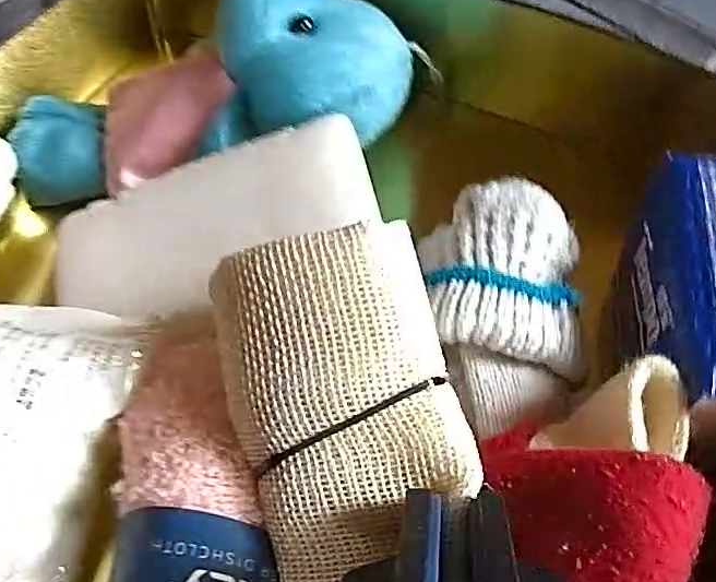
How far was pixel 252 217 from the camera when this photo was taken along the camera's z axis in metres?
0.176

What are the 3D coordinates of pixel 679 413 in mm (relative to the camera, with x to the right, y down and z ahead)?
(66, 25, 126)

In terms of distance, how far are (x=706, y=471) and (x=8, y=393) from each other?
165mm

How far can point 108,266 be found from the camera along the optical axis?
0.186 metres

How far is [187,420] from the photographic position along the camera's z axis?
0.465ft

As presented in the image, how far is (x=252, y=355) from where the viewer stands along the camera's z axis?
0.432ft

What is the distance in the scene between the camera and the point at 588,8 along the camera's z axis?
0.974 ft

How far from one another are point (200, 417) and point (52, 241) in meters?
0.130

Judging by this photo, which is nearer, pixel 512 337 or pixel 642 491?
pixel 642 491

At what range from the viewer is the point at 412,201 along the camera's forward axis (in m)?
0.229

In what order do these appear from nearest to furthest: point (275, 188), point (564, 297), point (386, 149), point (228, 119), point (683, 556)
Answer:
point (683, 556) < point (564, 297) < point (275, 188) < point (228, 119) < point (386, 149)

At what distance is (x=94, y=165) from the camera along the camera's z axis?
22.6 cm

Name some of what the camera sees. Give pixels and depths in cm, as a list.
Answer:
- red sock [607, 522]: 10.9 cm
- blue Tempo tissue pack [705, 282]: 14.0 cm
- white sock [509, 282]: 15.2 cm
- blue plush toy [301, 52]: 19.2 cm
- beige rolled bandage [334, 380]: 12.6 cm
- pink dishcloth [181, 446]: 13.8 cm

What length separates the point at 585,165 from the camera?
0.767 ft

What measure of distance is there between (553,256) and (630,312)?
1.07 inches

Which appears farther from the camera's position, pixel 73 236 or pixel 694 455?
pixel 73 236

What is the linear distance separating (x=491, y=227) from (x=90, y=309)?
112mm

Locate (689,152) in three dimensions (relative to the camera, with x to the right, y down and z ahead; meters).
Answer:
(0.113, -0.050, 0.209)
